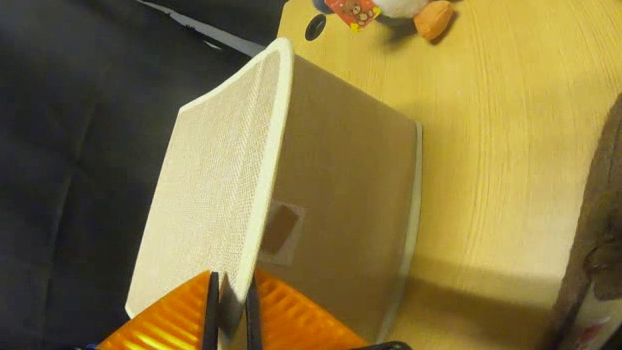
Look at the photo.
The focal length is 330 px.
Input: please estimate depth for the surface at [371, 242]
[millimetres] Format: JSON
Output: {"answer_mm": 231}
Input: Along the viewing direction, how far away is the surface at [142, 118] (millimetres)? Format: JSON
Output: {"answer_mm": 743}
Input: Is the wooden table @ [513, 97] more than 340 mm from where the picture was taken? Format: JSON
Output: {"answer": false}
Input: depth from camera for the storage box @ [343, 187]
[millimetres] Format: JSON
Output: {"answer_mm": 208}
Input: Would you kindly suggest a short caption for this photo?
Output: Orange gripper at a beige fabric box
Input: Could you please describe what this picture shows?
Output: A gripper with orange fingers is at the edge of a beige, fabric-textured box-like object with cream trim, which rests on a light wooden surface with a partly visible plush-like item at the top, a brown fuzzy object at the right and dark material at the left.
